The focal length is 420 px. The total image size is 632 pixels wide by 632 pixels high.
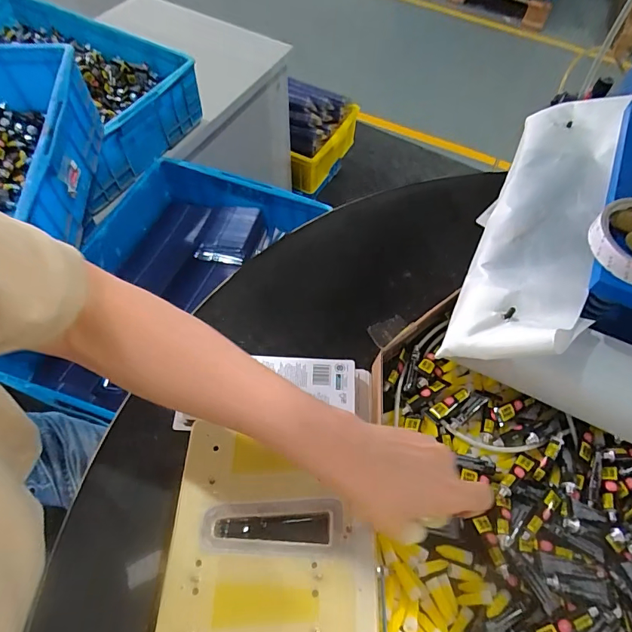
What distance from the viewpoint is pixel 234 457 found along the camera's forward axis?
0.369 metres

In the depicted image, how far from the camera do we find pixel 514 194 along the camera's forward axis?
1.735ft

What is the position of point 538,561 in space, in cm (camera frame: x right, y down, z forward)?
(19.8, 21.9, 34.9)

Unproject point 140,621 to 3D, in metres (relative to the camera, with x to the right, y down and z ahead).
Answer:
(-0.140, 0.244, 0.330)

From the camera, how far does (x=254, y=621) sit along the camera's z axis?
0.998ft

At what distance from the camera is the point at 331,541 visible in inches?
13.13

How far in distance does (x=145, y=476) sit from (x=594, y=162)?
0.645 metres

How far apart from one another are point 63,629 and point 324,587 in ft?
0.672

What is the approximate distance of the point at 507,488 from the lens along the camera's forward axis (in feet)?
1.233

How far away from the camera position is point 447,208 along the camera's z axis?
58.4 cm

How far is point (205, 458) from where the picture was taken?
0.367 m

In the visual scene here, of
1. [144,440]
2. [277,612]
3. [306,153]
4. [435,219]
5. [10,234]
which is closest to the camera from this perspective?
[10,234]

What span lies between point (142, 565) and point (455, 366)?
356mm

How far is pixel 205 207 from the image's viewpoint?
910mm

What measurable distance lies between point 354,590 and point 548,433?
25.0 centimetres

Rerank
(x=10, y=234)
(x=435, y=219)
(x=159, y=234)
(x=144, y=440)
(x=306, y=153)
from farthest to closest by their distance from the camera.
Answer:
(x=306, y=153), (x=159, y=234), (x=435, y=219), (x=144, y=440), (x=10, y=234)

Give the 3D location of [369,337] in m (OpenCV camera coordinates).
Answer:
(0.064, 0.027, 0.500)

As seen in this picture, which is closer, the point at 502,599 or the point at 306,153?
the point at 502,599

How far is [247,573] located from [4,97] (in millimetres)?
786

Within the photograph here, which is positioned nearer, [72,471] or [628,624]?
[628,624]

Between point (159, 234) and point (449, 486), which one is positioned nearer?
point (449, 486)

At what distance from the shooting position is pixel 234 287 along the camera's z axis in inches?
20.65

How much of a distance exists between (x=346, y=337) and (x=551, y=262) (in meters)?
0.241
